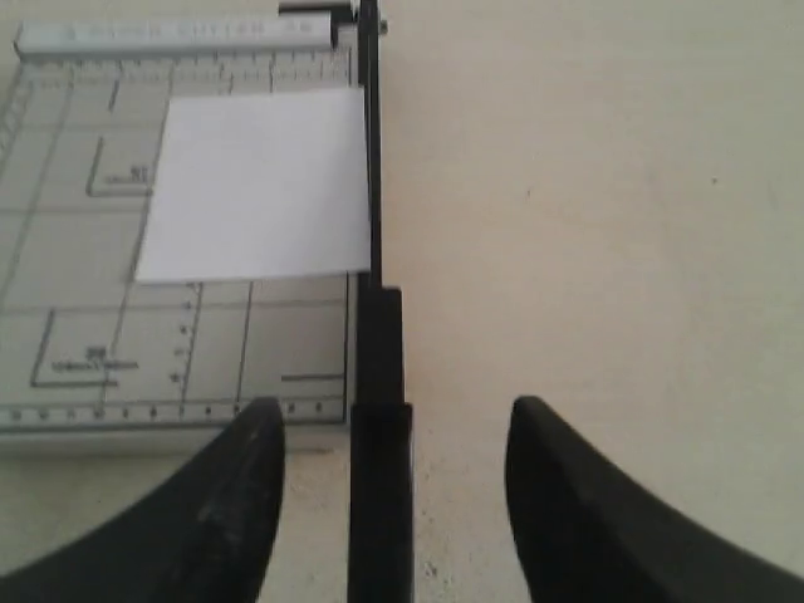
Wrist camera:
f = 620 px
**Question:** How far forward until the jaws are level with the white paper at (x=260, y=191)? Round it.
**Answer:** 17 centimetres

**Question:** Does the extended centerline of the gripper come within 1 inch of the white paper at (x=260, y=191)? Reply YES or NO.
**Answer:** NO

